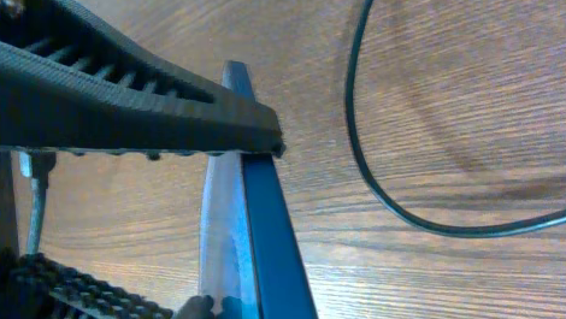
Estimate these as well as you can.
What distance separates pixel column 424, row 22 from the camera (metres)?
0.192
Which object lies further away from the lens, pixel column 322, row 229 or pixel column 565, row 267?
pixel column 322, row 229
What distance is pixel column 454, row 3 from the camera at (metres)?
0.184
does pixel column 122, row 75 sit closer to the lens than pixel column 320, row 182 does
Yep.
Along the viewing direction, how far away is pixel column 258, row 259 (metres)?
0.072
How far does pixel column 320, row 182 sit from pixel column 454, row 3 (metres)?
0.108
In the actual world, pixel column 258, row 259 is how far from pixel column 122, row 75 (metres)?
0.052
